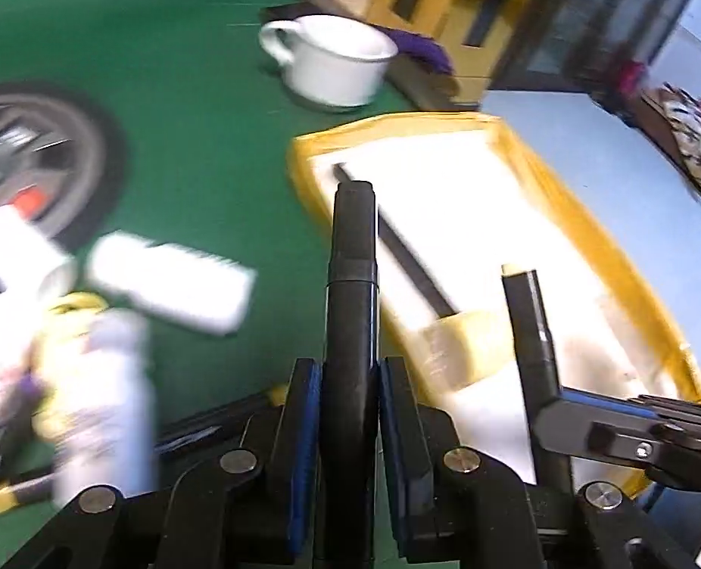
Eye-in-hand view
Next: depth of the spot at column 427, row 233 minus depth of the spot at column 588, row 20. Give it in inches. -81.8
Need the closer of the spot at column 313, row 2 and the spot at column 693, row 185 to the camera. spot at column 313, row 2
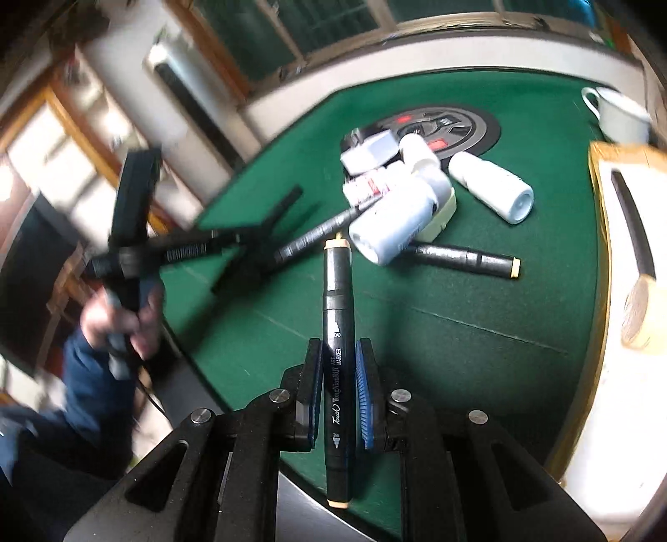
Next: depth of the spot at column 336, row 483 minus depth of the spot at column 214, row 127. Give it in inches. -50.6
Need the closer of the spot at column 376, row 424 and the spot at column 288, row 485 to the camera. spot at column 376, row 424
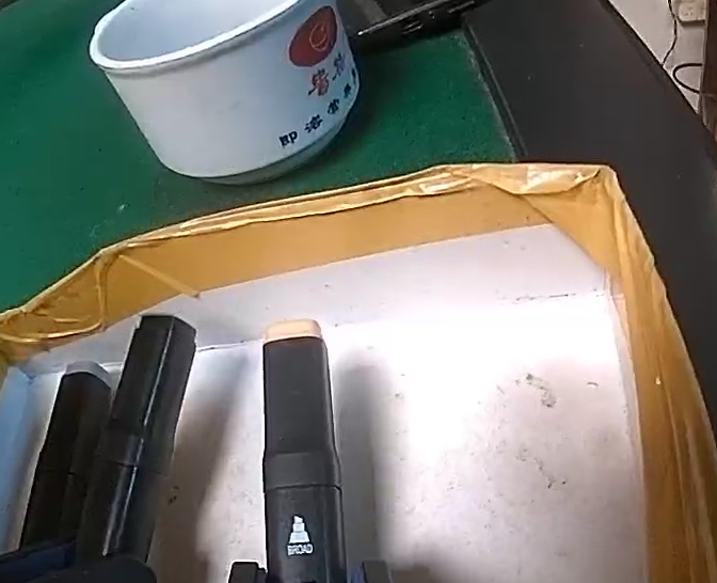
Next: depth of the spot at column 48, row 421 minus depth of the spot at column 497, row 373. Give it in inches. 1.2
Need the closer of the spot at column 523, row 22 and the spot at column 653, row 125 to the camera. spot at column 653, row 125
